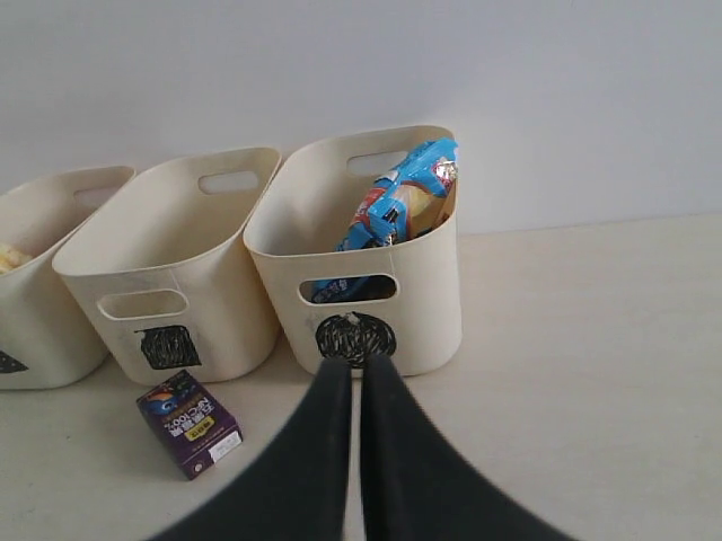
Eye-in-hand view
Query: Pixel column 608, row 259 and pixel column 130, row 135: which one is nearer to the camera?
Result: pixel column 608, row 259
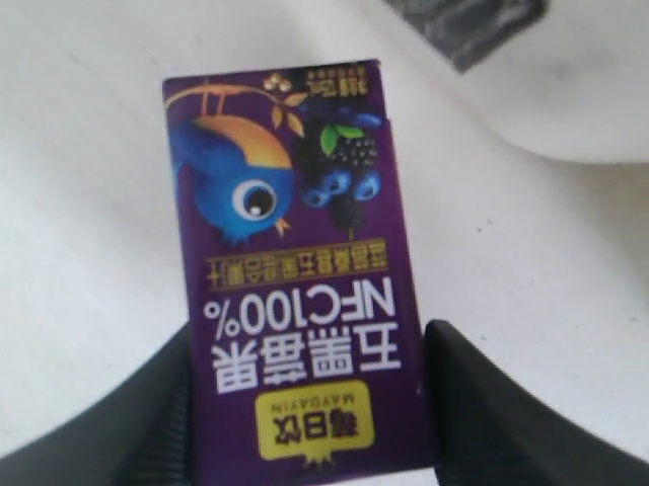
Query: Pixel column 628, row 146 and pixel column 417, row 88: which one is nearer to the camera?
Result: pixel column 628, row 146
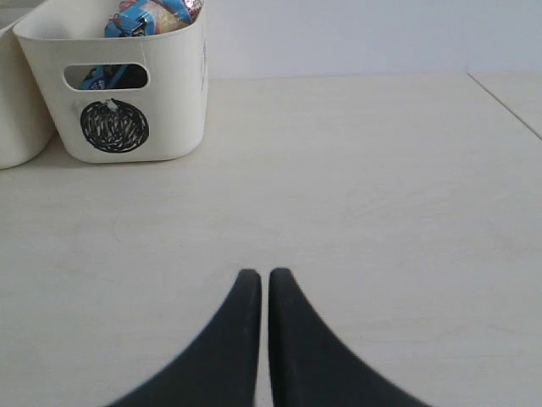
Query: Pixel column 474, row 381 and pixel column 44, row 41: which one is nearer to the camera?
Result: pixel column 474, row 381
